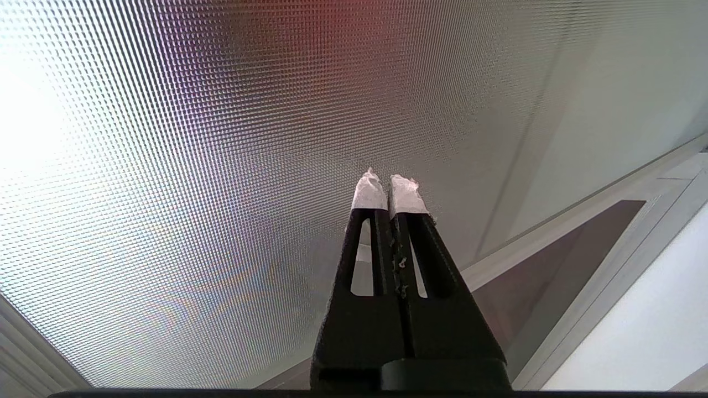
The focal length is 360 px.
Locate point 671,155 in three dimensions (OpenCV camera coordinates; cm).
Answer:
(34.7, -4.9, 38.6)

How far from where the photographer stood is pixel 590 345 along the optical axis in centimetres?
61.8

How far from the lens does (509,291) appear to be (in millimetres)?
547

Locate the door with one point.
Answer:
(220, 166)

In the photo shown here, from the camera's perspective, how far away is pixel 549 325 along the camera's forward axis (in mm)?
609

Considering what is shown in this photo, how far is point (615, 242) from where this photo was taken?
1.547 ft

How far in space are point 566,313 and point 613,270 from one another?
11.7 centimetres

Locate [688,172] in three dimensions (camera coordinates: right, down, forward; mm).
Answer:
(373, -31, 394)

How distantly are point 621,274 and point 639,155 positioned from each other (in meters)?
0.214

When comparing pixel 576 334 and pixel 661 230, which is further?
pixel 576 334

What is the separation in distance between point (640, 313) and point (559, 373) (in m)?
0.250

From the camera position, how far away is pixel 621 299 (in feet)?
1.798

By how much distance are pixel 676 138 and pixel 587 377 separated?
465 millimetres

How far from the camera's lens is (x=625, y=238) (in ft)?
1.529

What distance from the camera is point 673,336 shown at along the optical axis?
47.5 centimetres

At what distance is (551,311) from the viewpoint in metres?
0.581
